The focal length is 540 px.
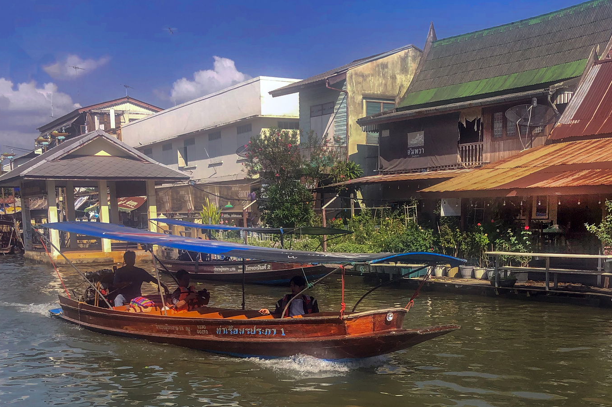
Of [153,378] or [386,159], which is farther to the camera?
[386,159]

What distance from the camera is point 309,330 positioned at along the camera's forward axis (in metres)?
8.91

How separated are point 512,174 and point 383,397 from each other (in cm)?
936

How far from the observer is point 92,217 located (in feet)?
124

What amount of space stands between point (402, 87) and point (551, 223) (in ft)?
39.3

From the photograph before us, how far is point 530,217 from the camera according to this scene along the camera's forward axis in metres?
17.0

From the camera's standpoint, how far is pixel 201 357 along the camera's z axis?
393 inches

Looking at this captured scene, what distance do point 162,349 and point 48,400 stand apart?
273 centimetres

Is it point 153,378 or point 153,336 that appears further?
point 153,336

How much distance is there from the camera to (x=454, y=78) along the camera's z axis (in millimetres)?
22352

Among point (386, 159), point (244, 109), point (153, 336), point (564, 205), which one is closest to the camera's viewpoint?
point (153, 336)

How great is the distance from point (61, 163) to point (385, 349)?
19.9 m

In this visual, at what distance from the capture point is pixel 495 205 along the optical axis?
16755 mm

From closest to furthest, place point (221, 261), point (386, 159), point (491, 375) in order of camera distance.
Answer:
point (491, 375), point (221, 261), point (386, 159)

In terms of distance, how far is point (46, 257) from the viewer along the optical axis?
26433 mm

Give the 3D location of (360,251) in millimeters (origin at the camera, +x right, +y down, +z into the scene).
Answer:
(1944, 1724, 19446)

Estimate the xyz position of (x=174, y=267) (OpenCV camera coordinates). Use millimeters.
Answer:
(-5008, 2448, 20718)

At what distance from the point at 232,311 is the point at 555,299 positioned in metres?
7.89

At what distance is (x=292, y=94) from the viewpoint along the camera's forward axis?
29901 mm

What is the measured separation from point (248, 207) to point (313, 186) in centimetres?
439

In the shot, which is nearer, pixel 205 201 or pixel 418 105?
pixel 418 105

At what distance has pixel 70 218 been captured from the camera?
27.3 meters

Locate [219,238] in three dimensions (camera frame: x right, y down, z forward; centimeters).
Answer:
(-402, 163, 2520)
